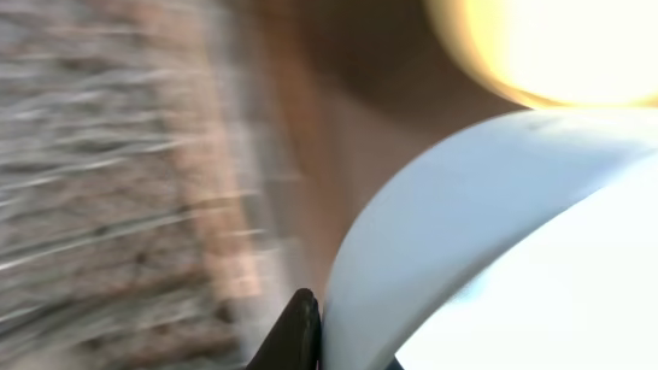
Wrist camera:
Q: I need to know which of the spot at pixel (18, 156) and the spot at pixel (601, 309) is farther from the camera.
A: The spot at pixel (18, 156).
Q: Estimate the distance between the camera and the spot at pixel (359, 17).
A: 27.2 cm.
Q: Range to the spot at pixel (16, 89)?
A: 28.7 cm.
